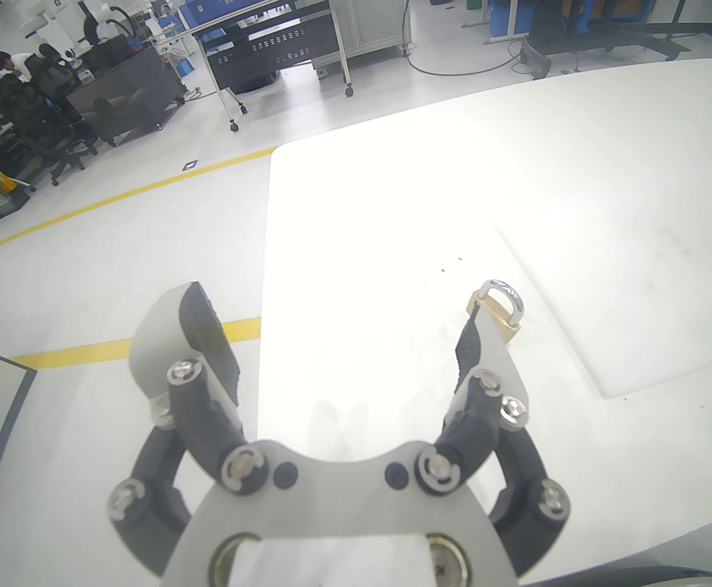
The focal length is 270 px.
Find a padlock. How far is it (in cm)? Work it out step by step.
Position in the image: (508, 321)
Edge pixels: (477, 290), (520, 325)
Span in the image = sqrt((520 - 477)^2 + (325 - 290)^2) = 55 px
Actual span ≈ 4.1 cm
Depth = focal length * actual span / span in the image = 270 * 4.1 / 55 = 20.1 cm
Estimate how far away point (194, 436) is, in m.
0.066
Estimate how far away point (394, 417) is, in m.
0.219
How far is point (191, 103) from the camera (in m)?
3.293
